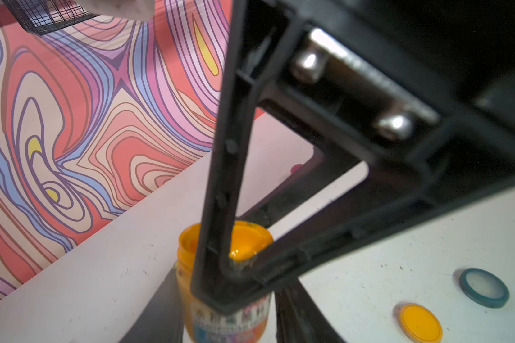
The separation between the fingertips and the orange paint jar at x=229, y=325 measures 3 cm.
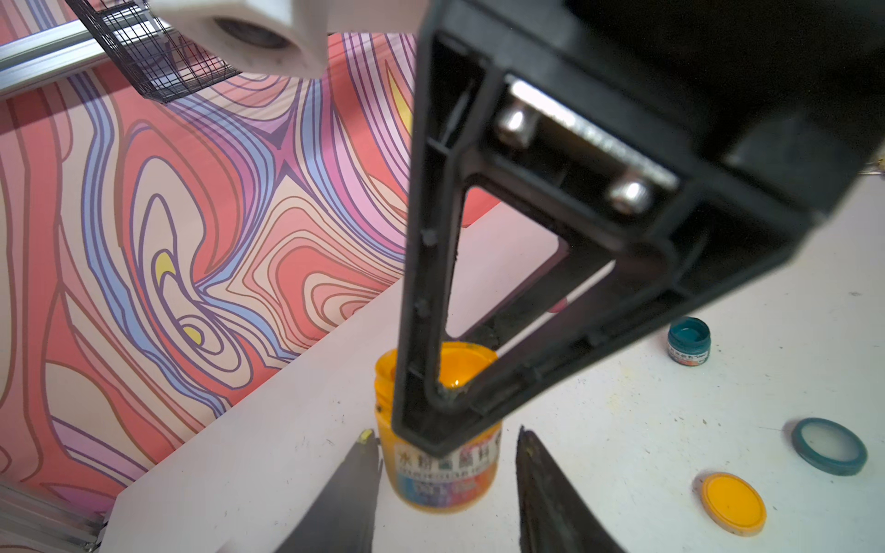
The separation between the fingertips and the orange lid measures 26 cm.
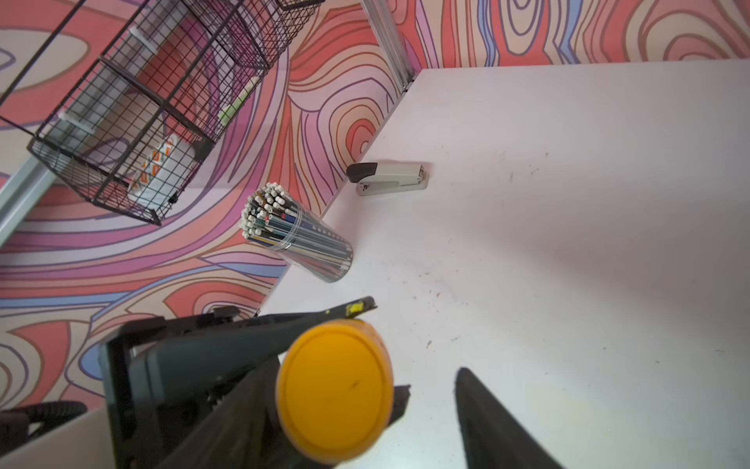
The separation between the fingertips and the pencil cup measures 31 cm.
